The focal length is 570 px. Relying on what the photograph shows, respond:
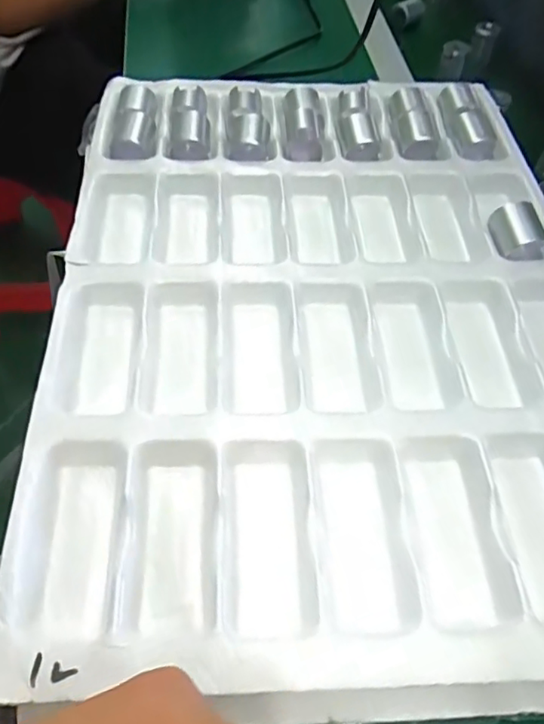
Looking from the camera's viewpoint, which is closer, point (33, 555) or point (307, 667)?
point (307, 667)

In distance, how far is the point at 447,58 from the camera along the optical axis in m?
0.681

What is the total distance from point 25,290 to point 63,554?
108.4 cm

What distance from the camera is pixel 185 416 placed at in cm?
29.8

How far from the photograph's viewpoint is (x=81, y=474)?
0.293 m

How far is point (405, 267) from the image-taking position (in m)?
0.366

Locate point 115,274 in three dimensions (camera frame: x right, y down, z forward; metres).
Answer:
(-0.096, -0.054, 0.352)

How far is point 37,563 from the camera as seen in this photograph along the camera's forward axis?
0.840 ft

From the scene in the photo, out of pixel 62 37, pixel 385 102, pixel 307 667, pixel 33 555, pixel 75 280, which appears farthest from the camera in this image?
pixel 62 37

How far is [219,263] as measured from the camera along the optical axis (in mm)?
358

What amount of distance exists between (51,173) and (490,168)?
796mm

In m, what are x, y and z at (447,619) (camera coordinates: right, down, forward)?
(0.077, 0.114, 0.252)

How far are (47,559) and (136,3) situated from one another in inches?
29.50

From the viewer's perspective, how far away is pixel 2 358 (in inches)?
46.50

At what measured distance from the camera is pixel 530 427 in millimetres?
297

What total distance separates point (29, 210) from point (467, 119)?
1.153 metres

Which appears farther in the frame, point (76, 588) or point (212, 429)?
point (212, 429)

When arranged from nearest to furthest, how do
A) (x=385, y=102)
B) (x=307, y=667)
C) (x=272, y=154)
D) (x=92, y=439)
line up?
(x=307, y=667)
(x=92, y=439)
(x=272, y=154)
(x=385, y=102)

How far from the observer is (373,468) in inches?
11.77

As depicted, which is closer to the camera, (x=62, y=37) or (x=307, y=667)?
(x=307, y=667)

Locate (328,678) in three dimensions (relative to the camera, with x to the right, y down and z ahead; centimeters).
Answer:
(2.3, 12.9, 23.1)

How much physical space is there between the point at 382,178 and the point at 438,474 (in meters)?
0.229

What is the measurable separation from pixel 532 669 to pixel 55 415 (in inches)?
9.74
